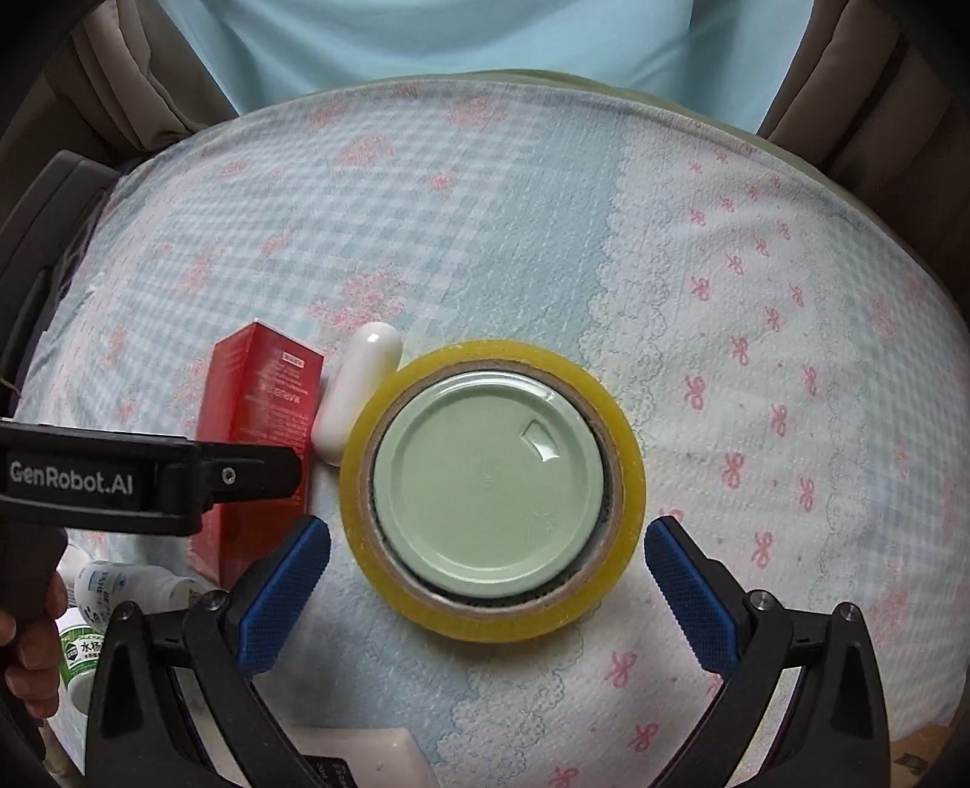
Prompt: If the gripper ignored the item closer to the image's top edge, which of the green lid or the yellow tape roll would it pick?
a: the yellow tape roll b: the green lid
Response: a

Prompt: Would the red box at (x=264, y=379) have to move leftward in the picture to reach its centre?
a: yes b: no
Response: b

